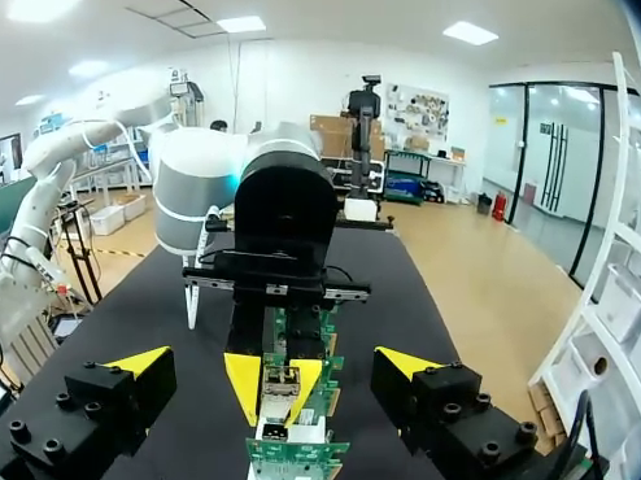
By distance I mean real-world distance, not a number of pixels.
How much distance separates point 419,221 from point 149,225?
10.611 feet

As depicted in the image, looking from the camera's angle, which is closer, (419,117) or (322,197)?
(322,197)

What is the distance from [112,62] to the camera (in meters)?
3.26

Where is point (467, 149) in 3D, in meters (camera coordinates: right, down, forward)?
(2.582, -1.569, 4.092)

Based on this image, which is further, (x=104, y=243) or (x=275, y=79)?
(x=275, y=79)

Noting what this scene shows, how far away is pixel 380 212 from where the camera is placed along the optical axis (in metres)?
3.41

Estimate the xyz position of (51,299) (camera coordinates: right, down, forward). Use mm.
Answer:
(-1564, 326, 997)

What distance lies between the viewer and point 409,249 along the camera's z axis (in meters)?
2.47

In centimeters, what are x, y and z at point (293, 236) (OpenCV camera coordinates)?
(-1.9, -0.2, 19.4)

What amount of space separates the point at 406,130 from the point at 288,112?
1.86m

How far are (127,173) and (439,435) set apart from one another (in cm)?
493.2

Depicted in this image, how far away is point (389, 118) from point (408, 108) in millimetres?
371

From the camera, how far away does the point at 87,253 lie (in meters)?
1.21

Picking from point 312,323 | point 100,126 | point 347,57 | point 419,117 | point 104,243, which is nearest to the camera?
point 312,323

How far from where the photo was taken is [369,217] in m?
2.58

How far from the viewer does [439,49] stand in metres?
3.42

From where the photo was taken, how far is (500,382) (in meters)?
1.10

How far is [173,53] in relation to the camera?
3.42m

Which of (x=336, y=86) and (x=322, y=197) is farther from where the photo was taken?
(x=336, y=86)

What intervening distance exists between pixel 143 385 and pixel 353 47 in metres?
4.63

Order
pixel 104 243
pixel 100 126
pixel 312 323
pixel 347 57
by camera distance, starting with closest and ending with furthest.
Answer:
pixel 312 323
pixel 100 126
pixel 104 243
pixel 347 57

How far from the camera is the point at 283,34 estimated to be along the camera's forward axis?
11.112ft

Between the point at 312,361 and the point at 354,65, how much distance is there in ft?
14.69
